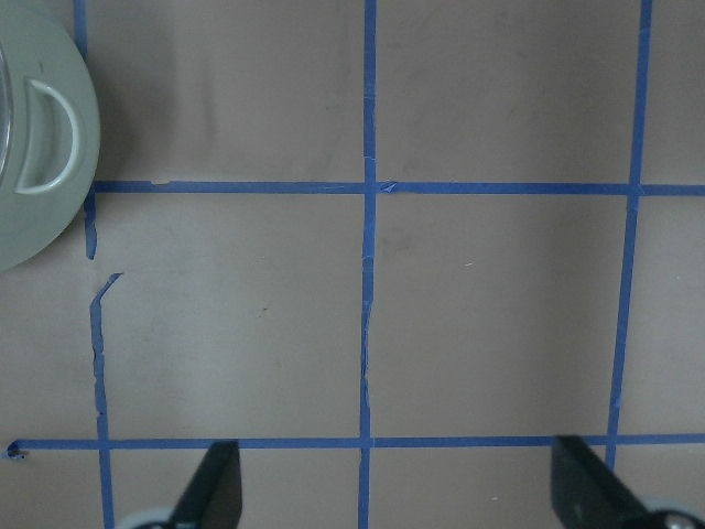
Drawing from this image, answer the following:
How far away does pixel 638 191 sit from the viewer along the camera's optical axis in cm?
46.0

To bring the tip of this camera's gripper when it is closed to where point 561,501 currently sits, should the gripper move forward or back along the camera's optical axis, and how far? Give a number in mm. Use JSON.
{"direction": "back", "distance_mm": 22}

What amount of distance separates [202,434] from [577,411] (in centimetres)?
35.9

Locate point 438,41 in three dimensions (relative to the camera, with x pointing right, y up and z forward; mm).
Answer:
(72, 191, 435)

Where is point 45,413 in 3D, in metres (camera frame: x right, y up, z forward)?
(-0.287, -0.137, 0.474)

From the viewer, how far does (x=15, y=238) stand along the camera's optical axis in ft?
1.20

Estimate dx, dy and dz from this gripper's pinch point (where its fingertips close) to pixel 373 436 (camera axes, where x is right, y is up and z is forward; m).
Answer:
(0.007, -0.105, 0.327)

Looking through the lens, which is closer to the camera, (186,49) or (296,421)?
(186,49)

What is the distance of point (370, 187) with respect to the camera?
45.2 cm

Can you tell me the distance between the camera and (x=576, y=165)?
1.491 ft

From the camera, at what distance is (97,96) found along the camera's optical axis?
17.04 inches

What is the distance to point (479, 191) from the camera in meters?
0.46

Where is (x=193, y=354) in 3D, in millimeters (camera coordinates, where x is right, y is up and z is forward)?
(-148, -81, 470)

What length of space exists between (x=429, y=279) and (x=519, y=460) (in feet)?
0.66

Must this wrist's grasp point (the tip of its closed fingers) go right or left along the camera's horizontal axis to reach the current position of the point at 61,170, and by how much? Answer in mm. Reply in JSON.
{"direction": "left", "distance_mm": 212}

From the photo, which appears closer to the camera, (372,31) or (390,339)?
(372,31)

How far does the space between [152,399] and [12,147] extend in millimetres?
259

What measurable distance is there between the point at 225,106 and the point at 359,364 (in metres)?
0.26

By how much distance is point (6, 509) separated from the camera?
0.49m

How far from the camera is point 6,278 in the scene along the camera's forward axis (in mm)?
454

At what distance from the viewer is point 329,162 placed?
447mm

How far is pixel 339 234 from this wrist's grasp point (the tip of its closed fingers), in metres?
0.31

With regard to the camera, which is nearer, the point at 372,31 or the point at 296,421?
the point at 372,31

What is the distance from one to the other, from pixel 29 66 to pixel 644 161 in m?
0.48

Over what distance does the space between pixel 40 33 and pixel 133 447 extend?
357mm
